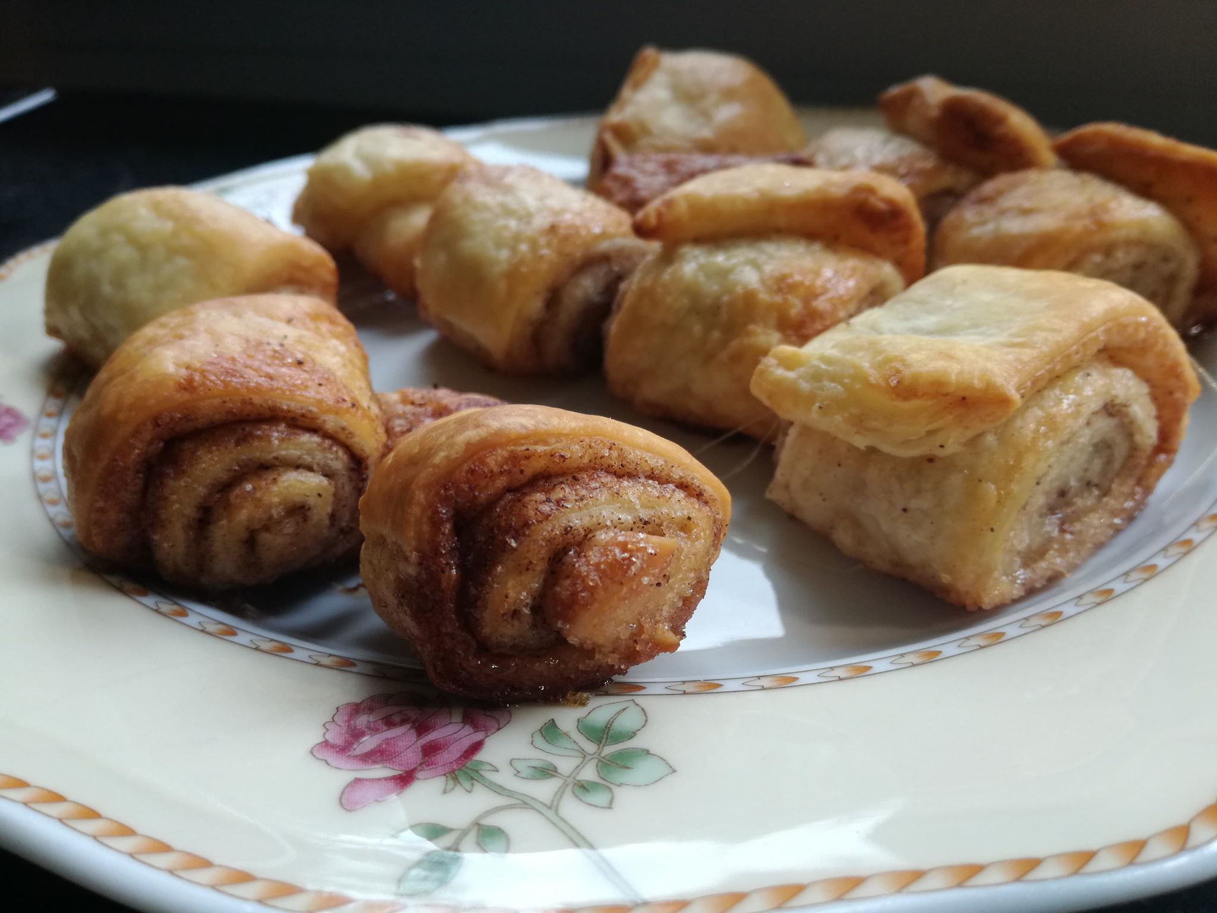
Ignore everything else; how wide is the pastry with dark cinnamon swirl located at (x=539, y=548)?
Answer: 38 millimeters.
How far is the pastry with dark cinnamon swirl located at (x=539, y=548) from me, looking through this camera?
Answer: 166 millimeters.
Would the cinnamon pastry roll located at (x=979, y=427) go between two walls 60 millimeters apart? Write 1 for yes and 0 for no.
Answer: 1
